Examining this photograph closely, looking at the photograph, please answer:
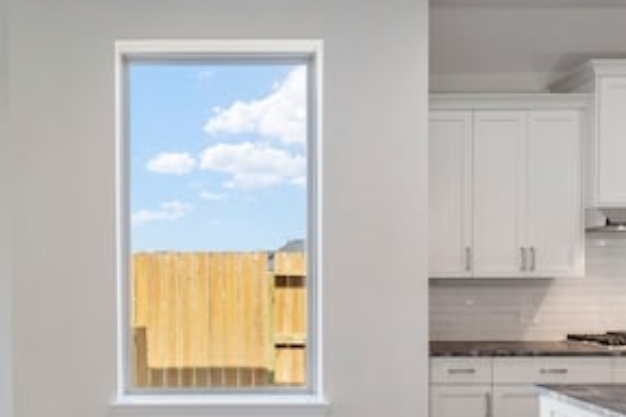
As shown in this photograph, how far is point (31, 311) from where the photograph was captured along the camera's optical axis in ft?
11.7

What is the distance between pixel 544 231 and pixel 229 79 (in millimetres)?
2149

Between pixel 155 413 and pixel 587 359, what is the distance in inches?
97.5

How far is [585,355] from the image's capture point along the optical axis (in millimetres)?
4103

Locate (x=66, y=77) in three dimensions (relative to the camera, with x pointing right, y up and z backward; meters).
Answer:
(-1.36, 0.71, -3.73)

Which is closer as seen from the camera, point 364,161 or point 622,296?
point 364,161

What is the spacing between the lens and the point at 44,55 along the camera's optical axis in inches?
147

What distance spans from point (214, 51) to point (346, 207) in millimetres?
1140

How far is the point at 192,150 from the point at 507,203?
197cm

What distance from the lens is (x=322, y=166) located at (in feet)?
12.8

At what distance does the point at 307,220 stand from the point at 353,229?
29 cm

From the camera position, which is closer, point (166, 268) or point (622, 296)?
point (166, 268)

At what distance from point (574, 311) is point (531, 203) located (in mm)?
855

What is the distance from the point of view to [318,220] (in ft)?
12.8

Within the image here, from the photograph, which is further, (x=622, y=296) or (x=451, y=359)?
(x=622, y=296)

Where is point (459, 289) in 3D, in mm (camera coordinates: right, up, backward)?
(947, -556, -4697)

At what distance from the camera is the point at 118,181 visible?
372 centimetres

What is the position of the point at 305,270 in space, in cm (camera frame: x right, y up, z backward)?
(-6, -37, -400)

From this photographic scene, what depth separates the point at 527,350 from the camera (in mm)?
4095

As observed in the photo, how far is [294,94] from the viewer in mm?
4094

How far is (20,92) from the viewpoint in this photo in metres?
3.69
